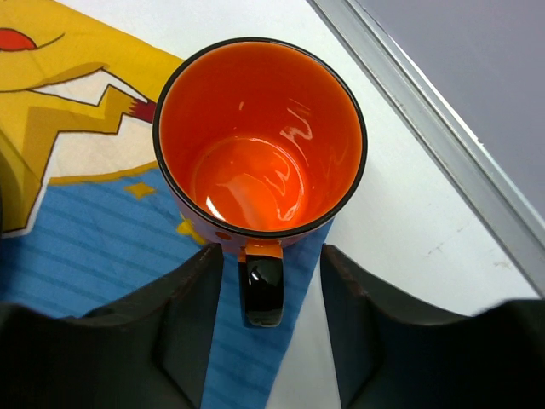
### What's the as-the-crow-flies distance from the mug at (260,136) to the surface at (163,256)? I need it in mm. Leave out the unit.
89

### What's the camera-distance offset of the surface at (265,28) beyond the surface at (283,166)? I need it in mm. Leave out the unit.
74

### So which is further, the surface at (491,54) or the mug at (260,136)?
surface at (491,54)

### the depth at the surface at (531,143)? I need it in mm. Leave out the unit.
223

